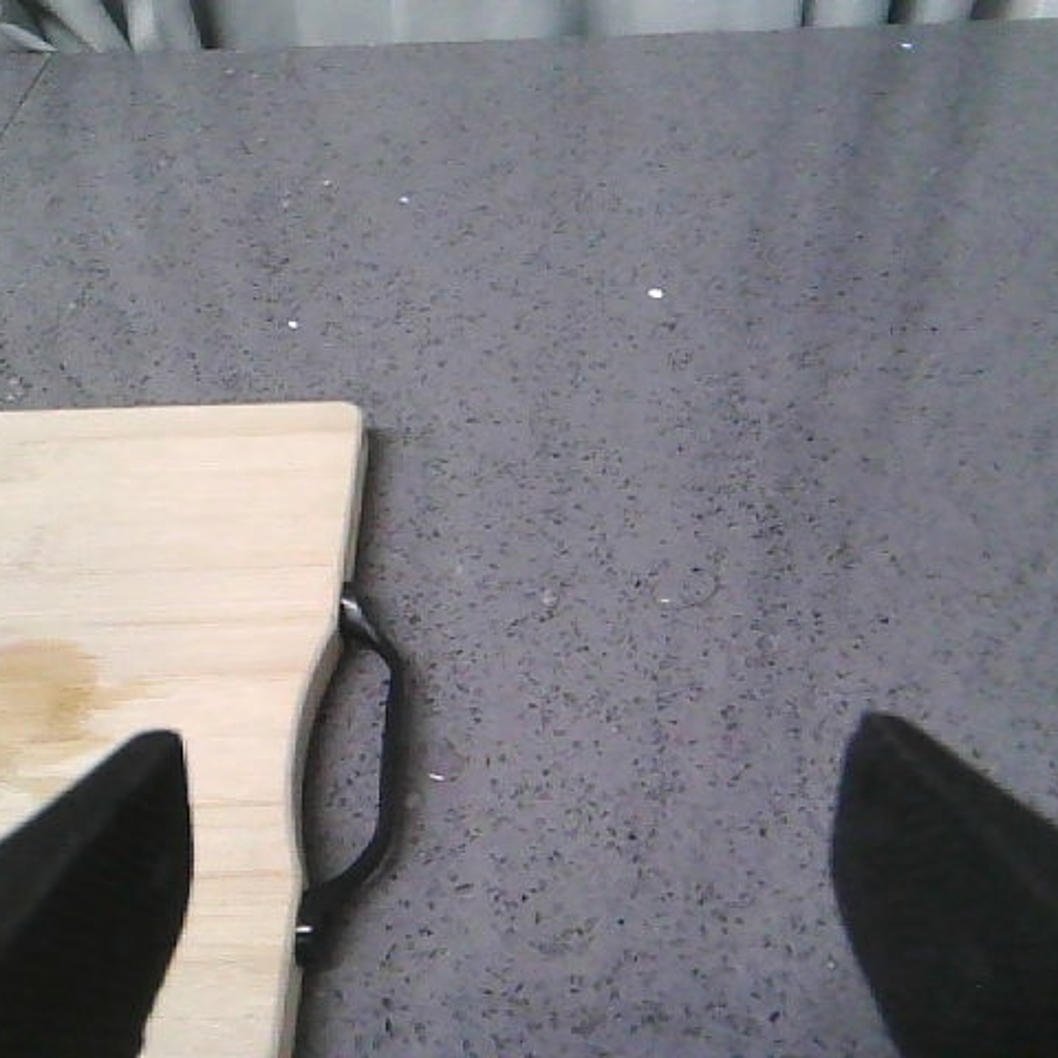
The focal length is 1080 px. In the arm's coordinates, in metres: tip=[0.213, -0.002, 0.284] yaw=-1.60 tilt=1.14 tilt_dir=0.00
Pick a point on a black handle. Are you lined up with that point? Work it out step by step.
Black handle: at (329, 893)
Going straight down, the gripper lands: below the image
Error right in the image ≈ -0.061 m
Error up in the image ≈ 0.065 m
Image right, in the arm's axes = (cos(yaw), sin(yaw)) = (cos(-1.60), sin(-1.60)) = (-0.029, -1.000)
Image up, in the arm's axes = (-sin(yaw), cos(yaw)) = (1.000, -0.029)
Move = error right · image right + error up · image up = -0.061 · (-0.029, -1.000) + 0.065 · (1.000, -0.029) = (0.067, 0.059) m
New position = tip + move = (0.213, -0.002) + (0.067, 0.059) = (0.280, 0.057) m
Distance to move = √(0.067² + 0.059²) = 0.089 m
Lined up (within 0.02 m)? 0.089 ≥ 0.02, so no
